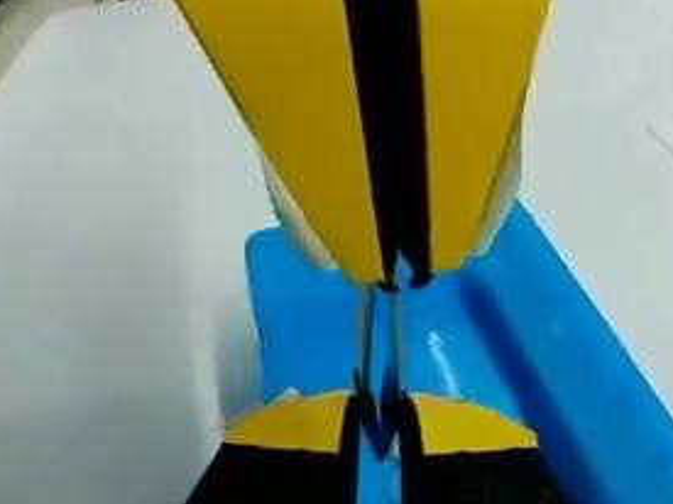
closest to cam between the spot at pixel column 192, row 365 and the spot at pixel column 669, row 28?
spot at pixel column 192, row 365
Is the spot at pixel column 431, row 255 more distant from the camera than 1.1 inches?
yes
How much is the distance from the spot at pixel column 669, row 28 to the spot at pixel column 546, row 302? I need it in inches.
25
